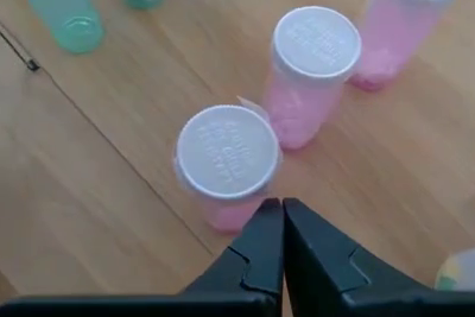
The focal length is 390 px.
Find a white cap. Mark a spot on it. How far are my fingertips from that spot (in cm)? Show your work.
Where the fingertips would meet: at (287, 213), depth ≈ 10.9 cm
White cap: at (227, 145), depth ≈ 10.1 cm
Ahead = object depth - fingertip depth = 10.1 - 10.9 = -0.8 cm
Right of the fingertips ≈ -1.7 cm
Down from the fingertips ≈ -1.9 cm
Total distance = √(ahead² + right² + down²) = √((-0.8)² + (-1.7)² + (-1.9)²) = 2.7 cm
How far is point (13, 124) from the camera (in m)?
0.32
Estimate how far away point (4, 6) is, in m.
0.19
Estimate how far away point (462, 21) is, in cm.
20.1
